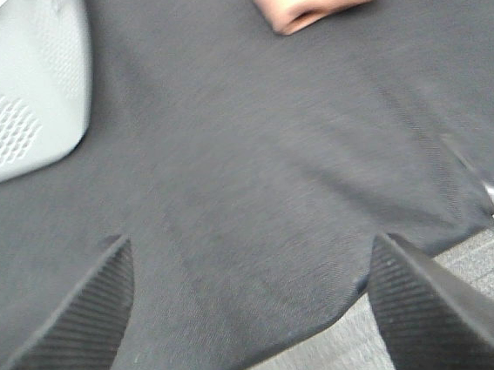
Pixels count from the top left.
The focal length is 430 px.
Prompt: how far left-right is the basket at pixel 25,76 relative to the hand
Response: 7.3 inches left, roughly.

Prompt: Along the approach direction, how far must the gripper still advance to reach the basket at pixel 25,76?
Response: 10.4 inches.

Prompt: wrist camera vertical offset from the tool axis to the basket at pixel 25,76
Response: Nudge it 0.1 inches up.

